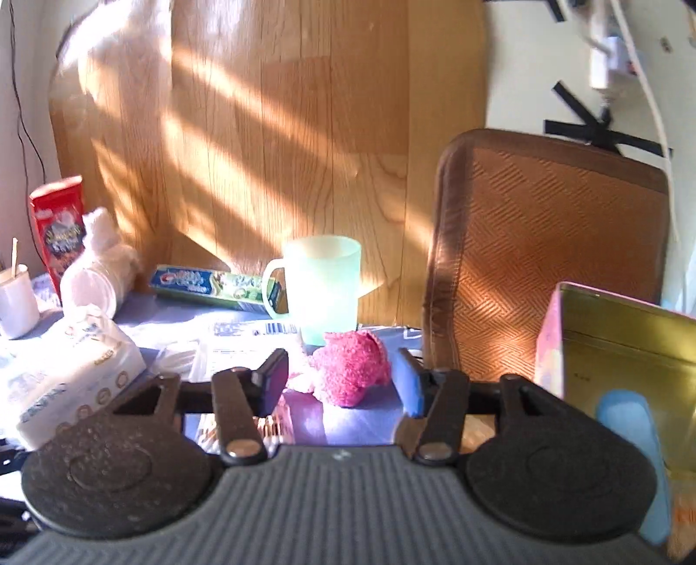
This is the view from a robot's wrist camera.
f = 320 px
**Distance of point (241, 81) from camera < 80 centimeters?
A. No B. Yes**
B. Yes

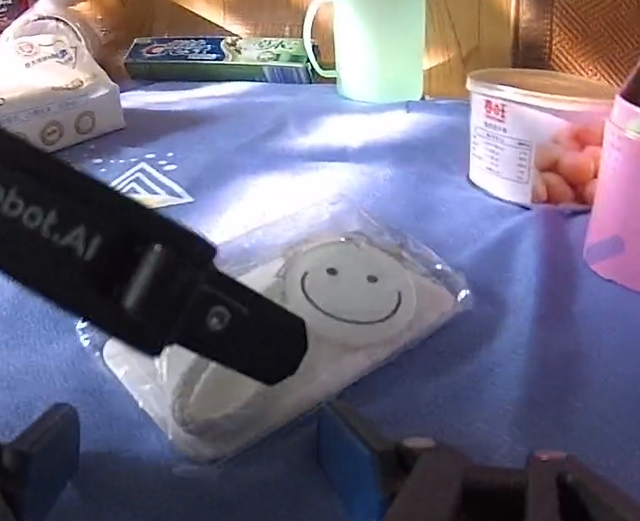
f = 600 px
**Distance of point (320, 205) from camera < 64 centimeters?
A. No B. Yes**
B. Yes

